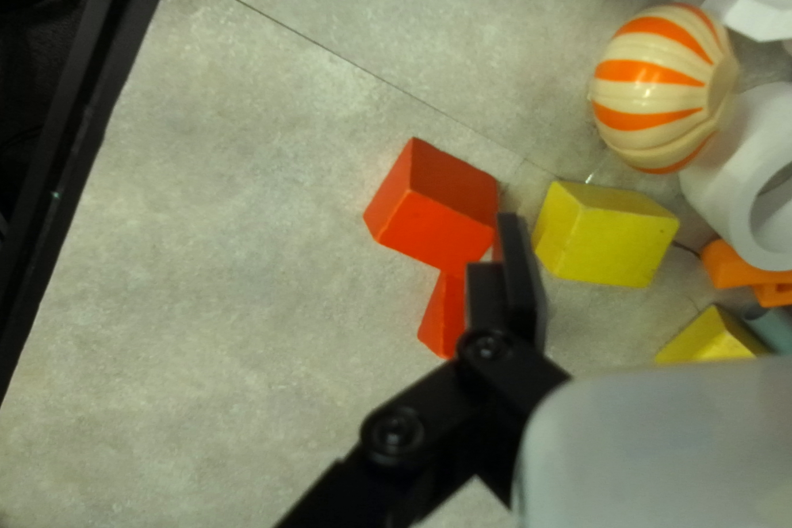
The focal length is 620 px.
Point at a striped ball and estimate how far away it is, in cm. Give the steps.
Location: (669, 69)
Edges: (612, 148), (716, 21)
Size in pixels = sqrt((716 - 612)^2 + (148 - 21)^2) = 164 px
Real size ≈ 5.0 cm
Depth = focal length * real size / size in pixels = 620 * 5.0 / 164 = 18.9 cm
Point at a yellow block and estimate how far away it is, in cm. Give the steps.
Location: (604, 233)
Edges: (536, 225), (669, 245)
Size in pixels = sqrt((669 - 536)^2 + (245 - 225)^2) = 134 px
Real size ≈ 5.1 cm
Depth = focal length * real size / size in pixels = 620 * 5.1 / 134 = 23.6 cm
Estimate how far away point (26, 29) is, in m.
1.019
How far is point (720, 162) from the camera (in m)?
0.228
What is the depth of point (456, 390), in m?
0.105
